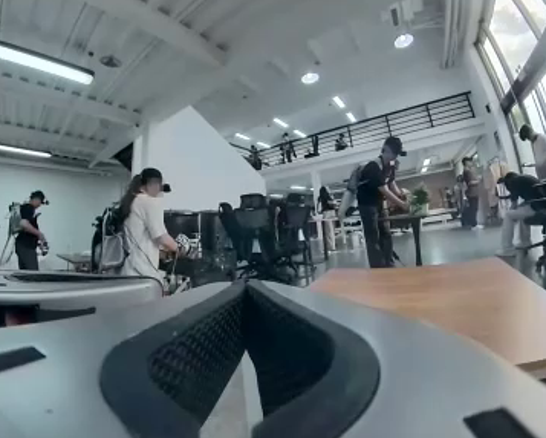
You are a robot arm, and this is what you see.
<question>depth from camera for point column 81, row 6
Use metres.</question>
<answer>About 1.016 m.</answer>
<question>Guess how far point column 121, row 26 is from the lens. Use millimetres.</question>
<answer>About 1375 mm.</answer>
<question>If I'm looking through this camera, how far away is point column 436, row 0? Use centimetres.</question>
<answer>About 328.8 cm.</answer>
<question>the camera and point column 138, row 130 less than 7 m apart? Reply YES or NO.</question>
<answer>YES.</answer>
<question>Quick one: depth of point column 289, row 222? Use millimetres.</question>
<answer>About 3301 mm.</answer>
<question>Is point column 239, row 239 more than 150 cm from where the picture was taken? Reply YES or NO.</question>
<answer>YES.</answer>
